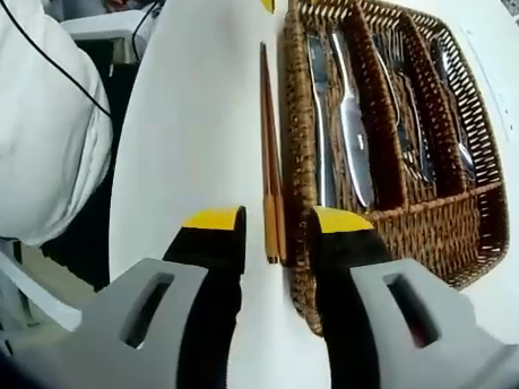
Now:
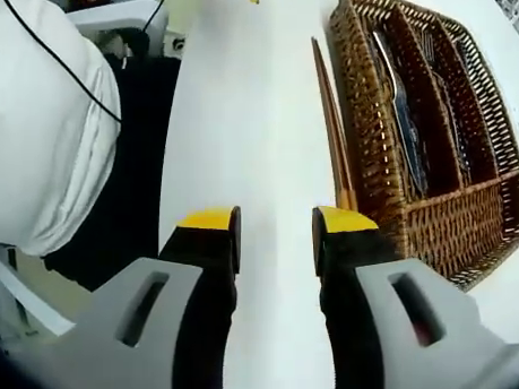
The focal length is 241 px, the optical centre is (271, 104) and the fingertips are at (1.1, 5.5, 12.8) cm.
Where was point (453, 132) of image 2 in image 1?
[417, 139]
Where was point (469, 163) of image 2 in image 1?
[436, 173]
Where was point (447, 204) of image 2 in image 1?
[399, 218]
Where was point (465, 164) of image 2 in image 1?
[430, 174]
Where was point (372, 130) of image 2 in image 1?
[300, 137]
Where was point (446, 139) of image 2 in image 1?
[393, 148]
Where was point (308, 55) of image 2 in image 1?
[254, 61]
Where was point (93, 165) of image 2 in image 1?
[93, 168]
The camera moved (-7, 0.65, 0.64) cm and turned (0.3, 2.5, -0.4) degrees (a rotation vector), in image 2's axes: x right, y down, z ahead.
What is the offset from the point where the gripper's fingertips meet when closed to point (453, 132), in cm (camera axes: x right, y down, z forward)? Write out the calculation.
In image 1: (417, 139)
Lens distortion: too large to triangulate
Depth by eye ≈ 23.1 cm
Right of the camera ≈ 22.3 cm
Down from the camera ≈ 3.5 cm
Offset = (right, down, depth) - fingertips = (22.3, 3.5, 23.1) - (1.1, 5.5, 12.8) = (21.2, -2.0, 10.3) cm
Between the fingers? no
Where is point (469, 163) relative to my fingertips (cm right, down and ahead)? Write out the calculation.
In image 1: (436, 173)
Lens distortion: too large to triangulate
Depth by eye ≈ 21.2 cm
Right of the camera ≈ 24.1 cm
Down from the camera ≈ 7.2 cm
Offset = (right, down, depth) - fingertips = (24.1, 7.2, 21.2) - (1.1, 5.5, 12.8) = (23.0, 1.7, 8.4) cm
Between the fingers? no
